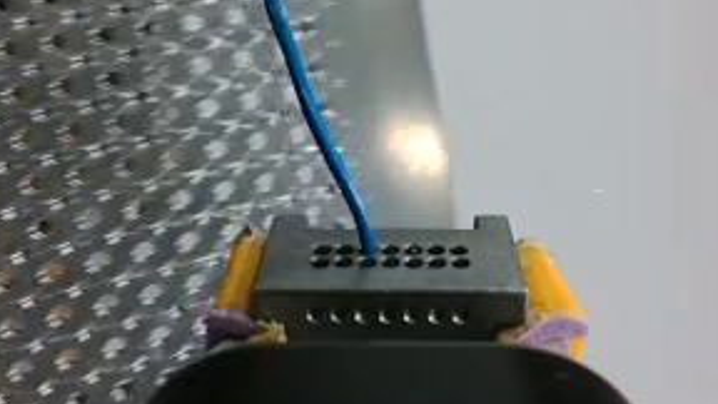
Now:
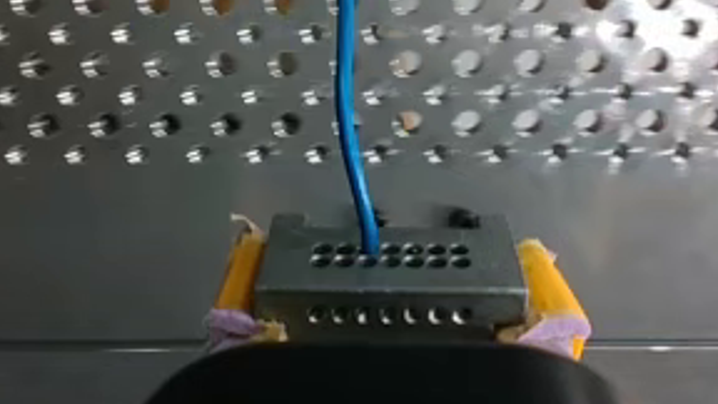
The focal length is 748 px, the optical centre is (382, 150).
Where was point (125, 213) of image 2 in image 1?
out of view
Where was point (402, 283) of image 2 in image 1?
moved
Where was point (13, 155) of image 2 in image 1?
out of view
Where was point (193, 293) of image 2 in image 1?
out of view
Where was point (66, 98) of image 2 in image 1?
out of view
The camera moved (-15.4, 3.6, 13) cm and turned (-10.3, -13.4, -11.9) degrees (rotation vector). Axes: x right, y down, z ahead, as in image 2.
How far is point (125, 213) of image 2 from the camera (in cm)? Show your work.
Same point in image 1: out of view, so can't triangulate
Depth ≈ 25.6 cm
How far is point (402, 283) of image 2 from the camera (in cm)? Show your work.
Same point in image 1: it moved, so can't triangulate
Depth ≈ 11.3 cm
